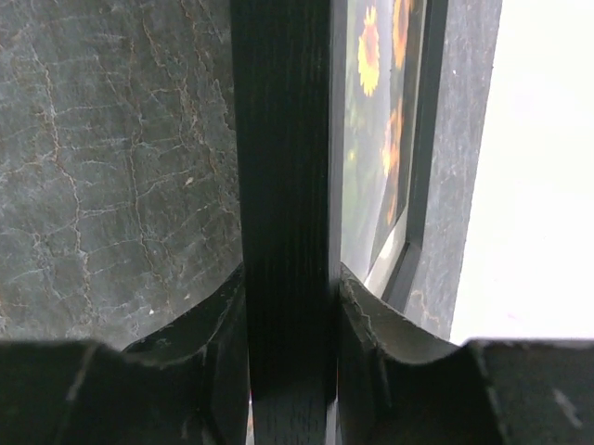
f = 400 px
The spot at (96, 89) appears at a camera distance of 0.185 metres.
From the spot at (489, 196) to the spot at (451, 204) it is 0.105 metres.
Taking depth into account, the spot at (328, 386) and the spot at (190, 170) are 0.161 metres apart.
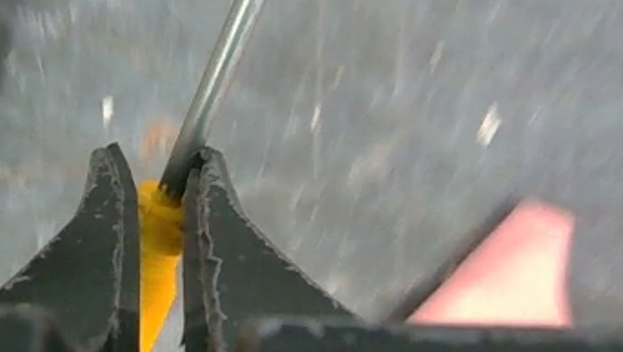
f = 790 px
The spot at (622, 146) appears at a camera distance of 0.337 metres.
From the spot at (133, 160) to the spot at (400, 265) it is 0.106 metres.
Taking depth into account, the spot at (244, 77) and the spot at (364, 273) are 0.083 metres apart.
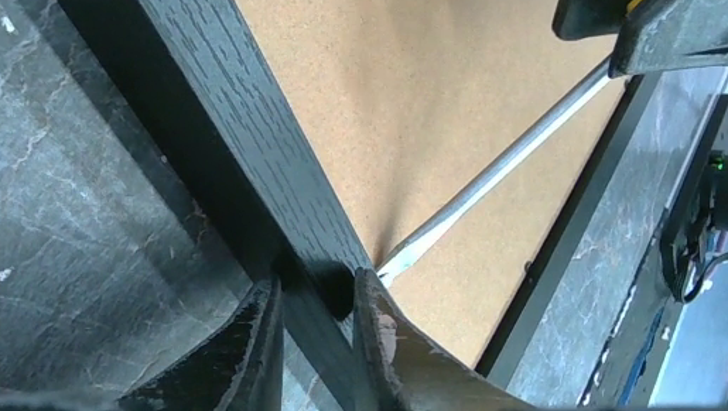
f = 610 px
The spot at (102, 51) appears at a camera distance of 0.115 metres.
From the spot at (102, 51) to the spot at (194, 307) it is 0.062 metres.
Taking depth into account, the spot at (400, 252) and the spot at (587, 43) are 0.175 metres apart.
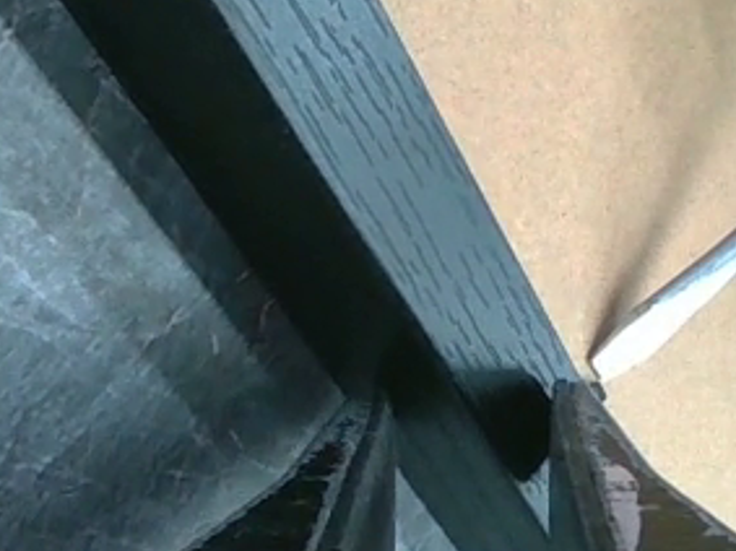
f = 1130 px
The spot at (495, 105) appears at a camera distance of 0.143 metres.
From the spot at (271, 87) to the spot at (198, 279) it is 0.032 metres.
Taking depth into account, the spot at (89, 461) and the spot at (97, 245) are 0.025 metres apart.
